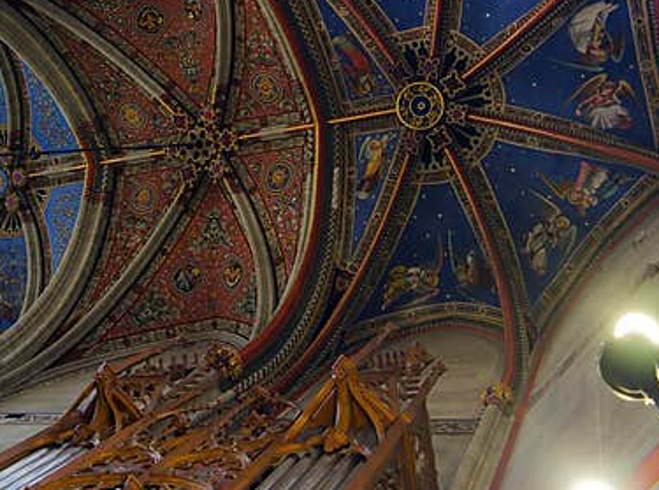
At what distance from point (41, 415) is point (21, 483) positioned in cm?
269

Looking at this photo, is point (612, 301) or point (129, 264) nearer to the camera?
point (612, 301)

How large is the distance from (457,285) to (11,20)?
7.41 m

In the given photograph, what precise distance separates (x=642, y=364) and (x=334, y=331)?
9.45 metres

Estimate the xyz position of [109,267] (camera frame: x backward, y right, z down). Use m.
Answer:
(-12.78, -3.44, 0.34)

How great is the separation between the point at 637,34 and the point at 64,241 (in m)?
8.75

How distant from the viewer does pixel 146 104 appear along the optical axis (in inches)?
498

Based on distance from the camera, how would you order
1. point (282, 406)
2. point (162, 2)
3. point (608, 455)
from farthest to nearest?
1. point (162, 2)
2. point (282, 406)
3. point (608, 455)

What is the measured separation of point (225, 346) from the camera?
12.1 meters

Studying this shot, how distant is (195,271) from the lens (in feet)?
42.4

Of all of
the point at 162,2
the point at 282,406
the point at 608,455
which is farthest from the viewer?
the point at 162,2

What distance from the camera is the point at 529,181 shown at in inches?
454

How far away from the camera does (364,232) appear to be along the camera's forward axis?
1221 centimetres

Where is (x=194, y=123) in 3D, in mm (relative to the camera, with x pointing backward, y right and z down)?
(-12530, -2091, -1871)

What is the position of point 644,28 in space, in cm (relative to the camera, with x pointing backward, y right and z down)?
(-1039, 383, -267)

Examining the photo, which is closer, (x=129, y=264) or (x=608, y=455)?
(x=608, y=455)

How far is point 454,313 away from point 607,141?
319cm

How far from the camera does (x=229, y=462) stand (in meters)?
7.39

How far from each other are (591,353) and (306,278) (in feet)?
15.1

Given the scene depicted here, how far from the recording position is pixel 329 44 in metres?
11.8

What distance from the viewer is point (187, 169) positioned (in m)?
12.6

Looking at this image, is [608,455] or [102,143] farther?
[102,143]

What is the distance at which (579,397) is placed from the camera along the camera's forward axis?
25.8 ft
